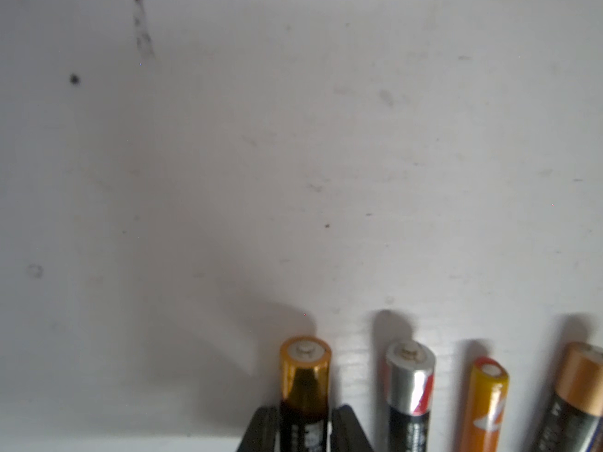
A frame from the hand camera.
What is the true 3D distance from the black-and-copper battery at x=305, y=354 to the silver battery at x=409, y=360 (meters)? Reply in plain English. As the crow flies, the black-and-copper battery at x=305, y=354 to the silver battery at x=409, y=360 is 0.029 meters.
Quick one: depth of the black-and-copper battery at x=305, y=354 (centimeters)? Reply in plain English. From the viewpoint of this photo, the black-and-copper battery at x=305, y=354 is 8.2 centimeters away.
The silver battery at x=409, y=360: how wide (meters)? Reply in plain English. Measured across, the silver battery at x=409, y=360 comes to 0.013 meters.
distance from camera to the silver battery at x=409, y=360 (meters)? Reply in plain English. The camera sees the silver battery at x=409, y=360 at a depth of 0.086 meters.
